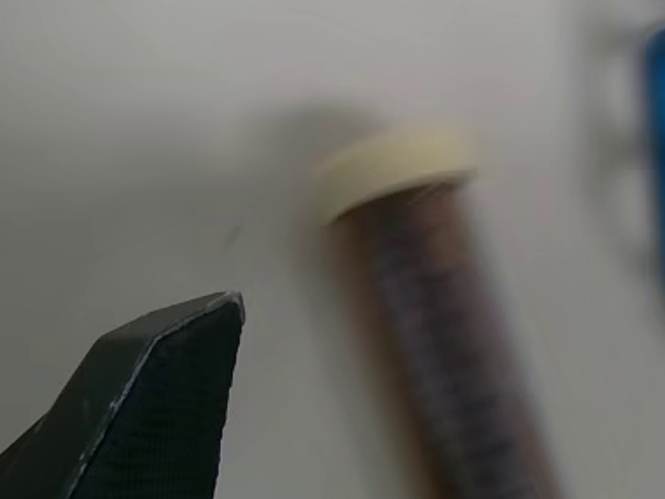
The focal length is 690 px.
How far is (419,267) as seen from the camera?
14.8 cm

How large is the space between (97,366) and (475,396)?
0.305 ft

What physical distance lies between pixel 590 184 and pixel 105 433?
0.167 meters

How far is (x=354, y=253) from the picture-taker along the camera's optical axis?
6.05 inches

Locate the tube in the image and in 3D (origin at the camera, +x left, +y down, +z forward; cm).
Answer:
(457, 394), at (-2.7, 3.1, 14.6)

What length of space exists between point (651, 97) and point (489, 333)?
0.356 feet

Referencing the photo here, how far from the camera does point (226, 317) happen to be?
0.097 meters

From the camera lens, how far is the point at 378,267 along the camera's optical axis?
15.0 centimetres

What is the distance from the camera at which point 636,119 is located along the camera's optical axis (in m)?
0.209

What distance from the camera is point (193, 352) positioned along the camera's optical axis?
0.085 meters

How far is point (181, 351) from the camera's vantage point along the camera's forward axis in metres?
0.082

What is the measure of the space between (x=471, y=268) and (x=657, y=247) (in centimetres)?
8.0

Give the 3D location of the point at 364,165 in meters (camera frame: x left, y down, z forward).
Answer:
(-0.007, -0.018, 0.146)

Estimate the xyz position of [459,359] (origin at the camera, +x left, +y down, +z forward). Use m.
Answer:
(-0.027, 0.024, 0.147)

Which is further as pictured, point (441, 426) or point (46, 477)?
point (441, 426)

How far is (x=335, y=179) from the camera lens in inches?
5.90
